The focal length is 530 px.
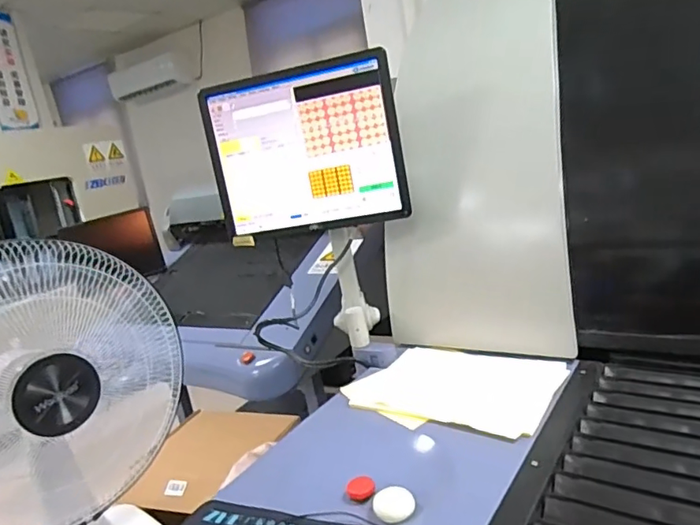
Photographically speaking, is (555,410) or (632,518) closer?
(632,518)

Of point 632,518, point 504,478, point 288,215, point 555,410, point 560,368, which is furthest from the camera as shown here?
point 288,215

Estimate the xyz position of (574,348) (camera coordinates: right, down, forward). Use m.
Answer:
(0.395, 0.150, 0.930)

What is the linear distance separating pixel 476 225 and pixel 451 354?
0.846 feet

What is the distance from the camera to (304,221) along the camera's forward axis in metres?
1.034

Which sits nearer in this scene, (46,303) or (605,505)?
(605,505)

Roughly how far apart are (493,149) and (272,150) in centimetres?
42.8

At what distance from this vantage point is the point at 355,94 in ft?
3.140

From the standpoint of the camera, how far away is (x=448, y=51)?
1.083 m

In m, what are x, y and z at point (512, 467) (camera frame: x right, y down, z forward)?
(0.211, 0.266, 0.687)

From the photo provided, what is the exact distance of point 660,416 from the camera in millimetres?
754

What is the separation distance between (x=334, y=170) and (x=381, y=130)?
11.5cm

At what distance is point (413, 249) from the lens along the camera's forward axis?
108.3 centimetres

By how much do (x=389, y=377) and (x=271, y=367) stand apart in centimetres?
71.7

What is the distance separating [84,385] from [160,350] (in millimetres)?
155

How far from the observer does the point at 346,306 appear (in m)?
1.120

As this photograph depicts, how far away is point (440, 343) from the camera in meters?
1.062

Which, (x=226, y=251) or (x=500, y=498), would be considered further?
(x=226, y=251)

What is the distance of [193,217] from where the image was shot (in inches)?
97.17

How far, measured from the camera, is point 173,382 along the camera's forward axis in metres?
1.011

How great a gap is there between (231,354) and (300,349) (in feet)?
0.774

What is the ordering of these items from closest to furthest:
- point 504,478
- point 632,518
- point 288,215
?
point 632,518, point 504,478, point 288,215

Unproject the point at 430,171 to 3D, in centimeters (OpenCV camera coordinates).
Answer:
(16.6, -18.8, 109.4)
